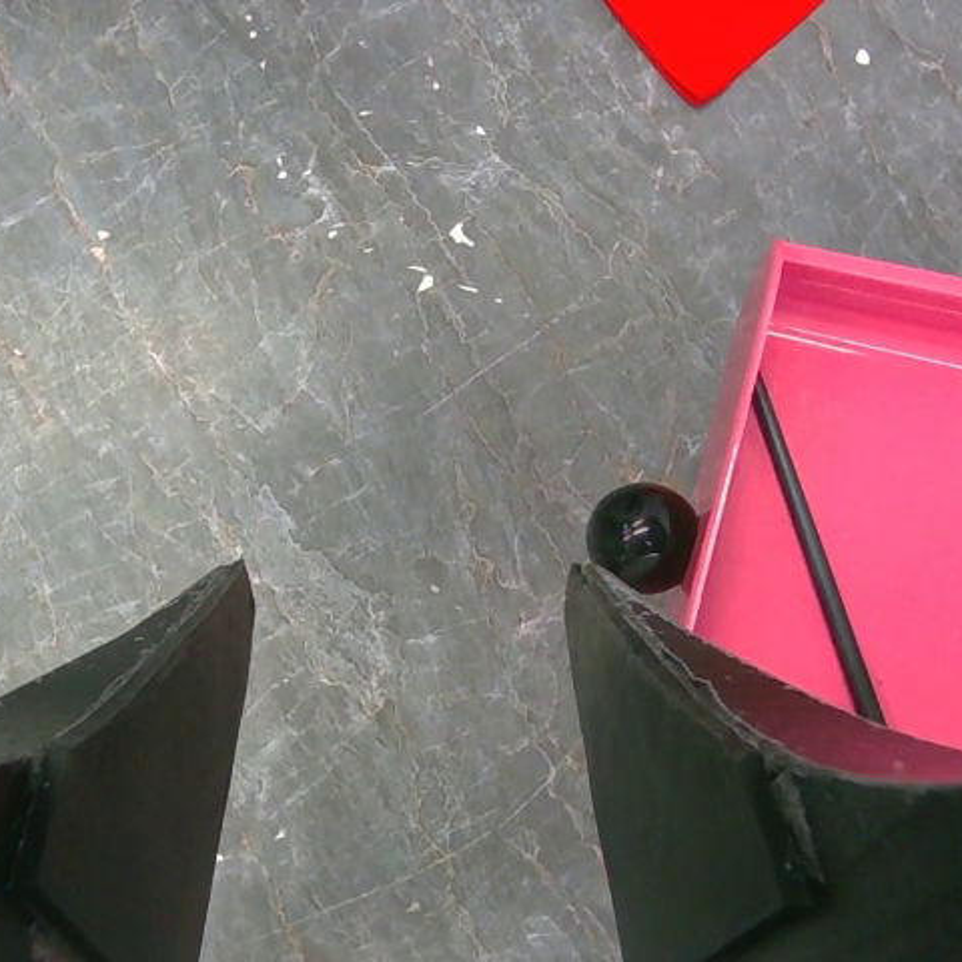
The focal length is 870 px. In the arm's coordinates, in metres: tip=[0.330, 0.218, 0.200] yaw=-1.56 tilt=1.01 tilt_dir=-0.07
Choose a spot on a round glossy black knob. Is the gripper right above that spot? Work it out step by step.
Round glossy black knob: at (642, 530)
Where the gripper would land: (345, 581)
Gap right in the image ≈ 0.071 m
Gap up in the image ≈ 0.013 m
Image right, in the arm's axes = (cos(yaw), sin(yaw)) = (cos(-1.56), sin(-1.56)) = (0.011, -1.000)
Image up, in the arm's axes = (-sin(yaw), cos(yaw)) = (1.000, 0.011)
Move = gap right · image right + gap up · image up = 0.071 · (0.011, -1.000) + 0.013 · (1.000, 0.011) = (0.014, -0.071) m
Target = tip + move = (0.330, 0.218) + (0.014, -0.071) = (0.344, 0.147) m
Distance to move = √(0.014² + (-0.071)²) = 0.072 m
Lined up (within 0.02 m)? 0.072 ≥ 0.02, so no
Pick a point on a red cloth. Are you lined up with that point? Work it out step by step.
Red cloth: at (706, 39)
Where the gripper would land: (345, 581)
Gap right in the image ≈ 0.152 m
Gap up in the image ≈ 0.232 m
Image right, in the arm's axes = (cos(yaw), sin(yaw)) = (cos(-1.56), sin(-1.56)) = (0.011, -1.000)
Image up, in the arm's axes = (-sin(yaw), cos(yaw)) = (1.000, 0.011)
Move = gap right · image right + gap up · image up = 0.152 · (0.011, -1.000) + 0.232 · (1.000, 0.011) = (0.234, -0.149) m
Target = tip + move = (0.330, 0.218) + (0.234, -0.149) = (0.564, 0.069) m
Distance to move = √(0.234² + (-0.149)²) = 0.277 m
Lined up (within 0.02 m)? 0.277 ≥ 0.02, so no
